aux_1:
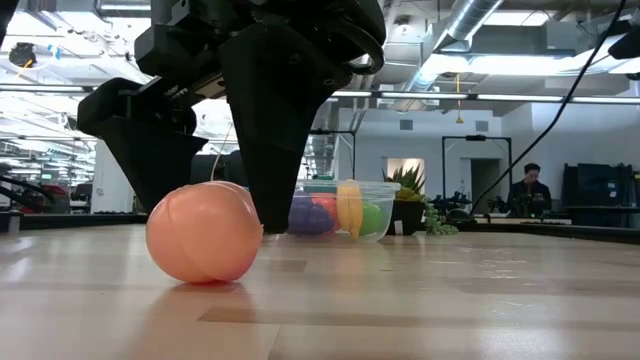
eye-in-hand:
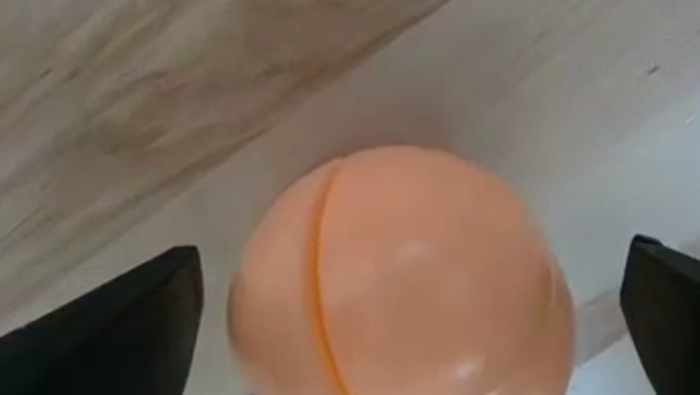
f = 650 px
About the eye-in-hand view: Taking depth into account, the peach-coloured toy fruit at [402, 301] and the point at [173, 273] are 3.3 cm apart.
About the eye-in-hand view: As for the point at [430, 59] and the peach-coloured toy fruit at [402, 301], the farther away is the point at [430, 59].
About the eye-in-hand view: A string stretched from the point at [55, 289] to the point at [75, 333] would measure 5.5 cm.
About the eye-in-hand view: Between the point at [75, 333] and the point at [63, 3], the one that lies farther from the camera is the point at [63, 3].
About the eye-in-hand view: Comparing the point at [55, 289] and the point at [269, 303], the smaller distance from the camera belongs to the point at [269, 303].
